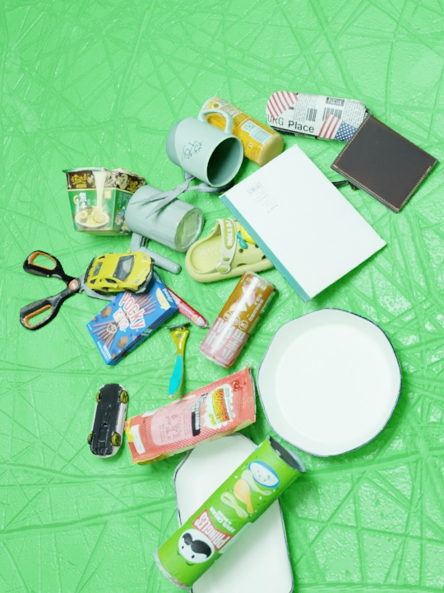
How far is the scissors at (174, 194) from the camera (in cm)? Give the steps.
Edges: (148, 212), (233, 184)
Actual size across the line of sight ≈ 14.4 cm
Apparent size = √((233 - 148)² + (212 - 184)²) = 89 px
Focal length ≈ 750 px
Distance from the camera = focal length × actual size / apparent size = 750 × 14.4 / 89 = 121.3 cm
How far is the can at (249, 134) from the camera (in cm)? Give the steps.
Edges: (202, 106), (278, 155)
Actual size across the line of sight ≈ 14.7 cm
Apparent size = √((278 - 202)² + (155 - 106)²) = 90 px
Distance from the camera = focal length × actual size / apparent size = 750 × 14.7 / 90 = 122.5 cm
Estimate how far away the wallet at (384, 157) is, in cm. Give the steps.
Edges: (348, 141), (417, 188)
Actual size across the line of sight ≈ 12.2 cm
Apparent size = √((417 - 348)² + (188 - 141)²) = 83 px
Distance from the camera = focal length × actual size / apparent size = 750 × 12.2 / 83 = 110.2 cm
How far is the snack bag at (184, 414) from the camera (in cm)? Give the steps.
Edges: (128, 449), (255, 392)
Actual size across the line of sight ≈ 20.7 cm
Apparent size = √((255 - 128)² + (449 - 392)²) = 139 px
Distance from the camera = focal length × actual size / apparent size = 750 × 20.7 / 139 = 111.7 cm
